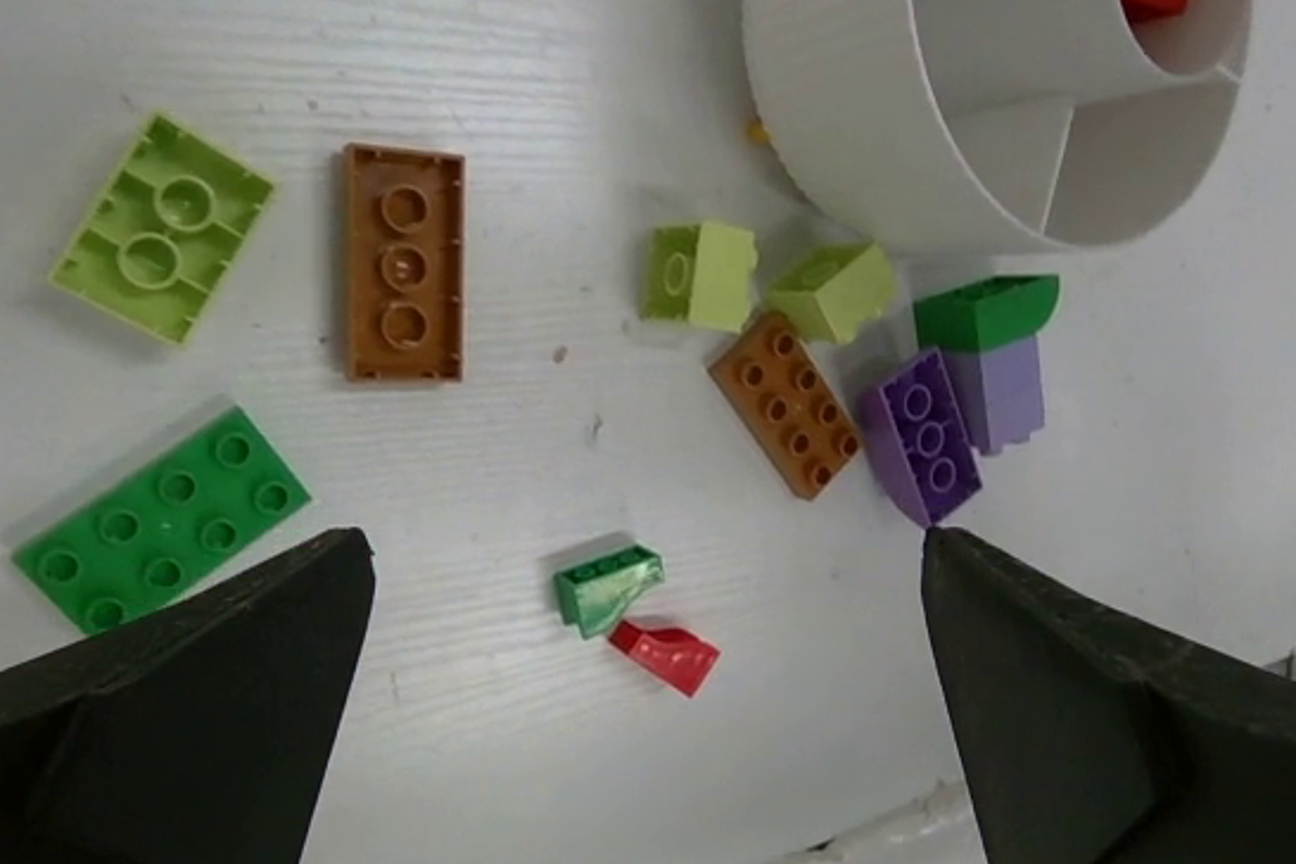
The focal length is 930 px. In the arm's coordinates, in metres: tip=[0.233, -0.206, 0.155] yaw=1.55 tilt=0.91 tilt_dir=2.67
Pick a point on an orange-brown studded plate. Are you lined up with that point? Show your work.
Orange-brown studded plate: pixel (402, 191)
Spot straight below the gripper: (417, 459)
Error right in the image ≈ -0.006 m
Error up in the image ≈ 0.076 m
Image right, in the arm's axes = (cos(yaw), sin(yaw)) = (cos(1.55), sin(1.55)) = (0.021, 1.000)
Image up, in the arm's axes = (-sin(yaw), cos(yaw)) = (-1.000, 0.021)
Move = error right * image right + error up * image up = -0.006 * (0.021, 1.000) + 0.076 * (-1.000, 0.021) = (-0.076, -0.004) m
New position = tip + move = (0.233, -0.206) + (-0.076, -0.004) = (0.157, -0.210) m
Distance to move = sqrt((-0.076)^2 + (-0.004)^2) = 0.076 m
Lined up (within 0.02 m)? 0.076 >= 0.02, so no
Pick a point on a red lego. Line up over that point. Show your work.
Red lego: pixel (672, 653)
Spot straight below the gripper: (417, 459)
Error right in the image ≈ 0.080 m
Error up in the image ≈ -0.069 m
Image right, in the arm's axes = (cos(yaw), sin(yaw)) = (cos(1.55), sin(1.55)) = (0.021, 1.000)
Image up, in the arm's axes = (-sin(yaw), cos(yaw)) = (-1.000, 0.021)
Move = error right * image right + error up * image up = 0.080 * (0.021, 1.000) + (-0.069) * (-1.000, 0.021) = (0.071, 0.079) m
New position = tip + move = (0.233, -0.206) + (0.071, 0.079) = (0.304, -0.127) m
Distance to move = sqrt(0.071^2 + 0.079^2) = 0.106 m
Lined up before the move (within 0.02 m)? 0.106 >= 0.02, so no
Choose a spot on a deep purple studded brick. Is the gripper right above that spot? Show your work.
Deep purple studded brick: pixel (910, 416)
Spot straight below the gripper: (417, 459)
Error right in the image ≈ 0.174 m
Error up in the image ≈ 0.008 m
Image right, in the arm's axes = (cos(yaw), sin(yaw)) = (cos(1.55), sin(1.55)) = (0.021, 1.000)
Image up, in the arm's axes = (-sin(yaw), cos(yaw)) = (-1.000, 0.021)
Move = error right * image right + error up * image up = 0.174 * (0.021, 1.000) + 0.008 * (-1.000, 0.021) = (-0.004, 0.174) m
New position = tip + move = (0.233, -0.206) + (-0.004, 0.174) = (0.229, -0.032) m
Distance to move = sqrt((-0.004)^2 + 0.174^2) = 0.174 m
Lined up (within 0.02 m)? 0.174 >= 0.02, so no
